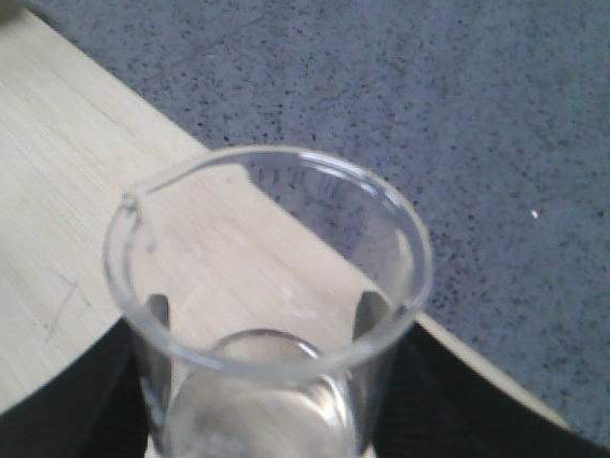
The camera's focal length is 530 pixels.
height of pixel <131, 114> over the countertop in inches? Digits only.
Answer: 0.7
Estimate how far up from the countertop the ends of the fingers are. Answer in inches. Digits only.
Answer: 1.9
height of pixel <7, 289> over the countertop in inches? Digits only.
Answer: 0.7
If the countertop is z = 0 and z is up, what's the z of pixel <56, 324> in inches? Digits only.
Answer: 0.7
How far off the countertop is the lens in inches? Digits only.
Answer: 6.2
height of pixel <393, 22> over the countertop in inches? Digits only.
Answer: 0.0
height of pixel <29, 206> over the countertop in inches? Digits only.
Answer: 0.7
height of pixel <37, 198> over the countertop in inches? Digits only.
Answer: 0.7
